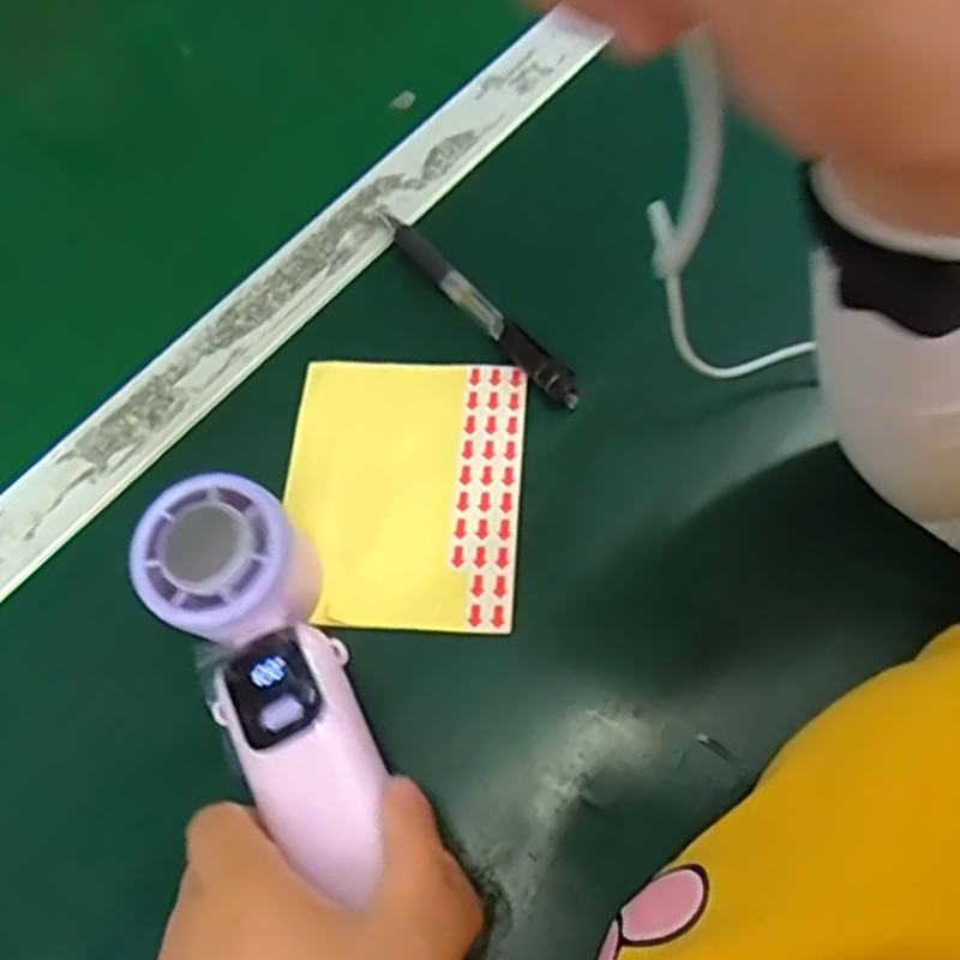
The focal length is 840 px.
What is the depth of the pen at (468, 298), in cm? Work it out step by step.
Edges: (384, 211), (578, 403)
Physical size parallel to the image plane: about 12.5 cm
Size in the image = sqrt((578 - 384)^2 + (403 - 211)^2) = 273 px
Distance = focal length * physical size / size in the image = 840 * 12.5 / 273 = 38.5 cm
